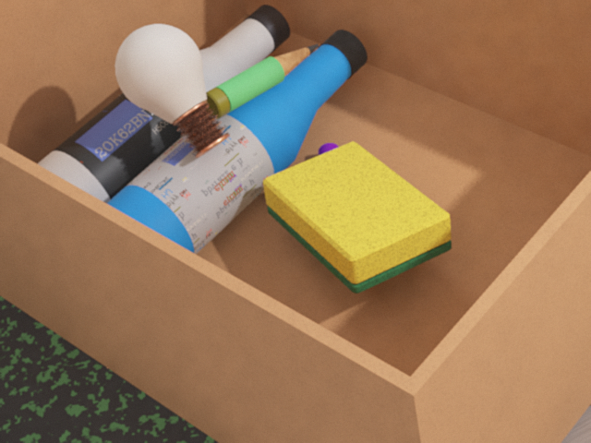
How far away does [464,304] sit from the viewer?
72.9 centimetres

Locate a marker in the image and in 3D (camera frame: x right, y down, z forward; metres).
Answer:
(254, 81), at (-0.026, -0.087, 0.778)

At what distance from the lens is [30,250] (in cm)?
69.5

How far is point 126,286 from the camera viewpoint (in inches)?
24.75

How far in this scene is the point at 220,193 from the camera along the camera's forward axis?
76.1cm

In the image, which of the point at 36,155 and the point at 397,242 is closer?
the point at 397,242

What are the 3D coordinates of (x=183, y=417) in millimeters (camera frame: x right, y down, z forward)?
(-63, 111, 708)

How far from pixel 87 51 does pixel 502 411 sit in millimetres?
405

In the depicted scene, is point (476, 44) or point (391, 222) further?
point (476, 44)

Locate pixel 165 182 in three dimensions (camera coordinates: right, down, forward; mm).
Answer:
(-78, -24, 752)

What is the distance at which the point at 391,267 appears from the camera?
0.70 meters

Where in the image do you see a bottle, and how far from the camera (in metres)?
[244, 158], 0.771 metres

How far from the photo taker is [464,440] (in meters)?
0.55

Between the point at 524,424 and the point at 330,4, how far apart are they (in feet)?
1.23

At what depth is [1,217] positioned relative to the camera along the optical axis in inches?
27.15

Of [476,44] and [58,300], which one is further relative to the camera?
[476,44]

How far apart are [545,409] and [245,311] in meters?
0.17

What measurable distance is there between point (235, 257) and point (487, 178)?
16.7 cm

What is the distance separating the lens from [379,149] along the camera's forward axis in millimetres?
827
